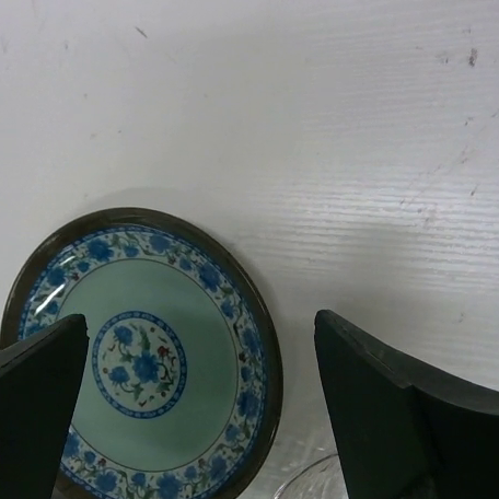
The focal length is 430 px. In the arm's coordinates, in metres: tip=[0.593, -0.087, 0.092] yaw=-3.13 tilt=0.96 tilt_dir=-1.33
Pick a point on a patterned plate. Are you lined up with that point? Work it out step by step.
Patterned plate: at (175, 418)
Spot straight below the gripper: (237, 313)
Offset right in the image ~ -0.035 m
Offset up in the image ~ -0.052 m
Image right, in the arm's axes = (cos(yaw), sin(yaw)) = (cos(-3.13), sin(-3.13)) = (-1.000, -0.012)
Image up, in the arm's axes = (-sin(yaw), cos(yaw)) = (0.012, -1.000)
Move = offset right * image right + offset up * image up = -0.035 * (-1.000, -0.012) + (-0.052) * (0.012, -1.000) = (0.034, 0.052) m
New position = tip + move = (0.593, -0.087) + (0.034, 0.052) = (0.627, -0.035) m
Length of the move = sqrt(0.034**2 + 0.052**2) = 0.062 m
Lined up (within 0.02 m)? 0.062 >= 0.02, so no
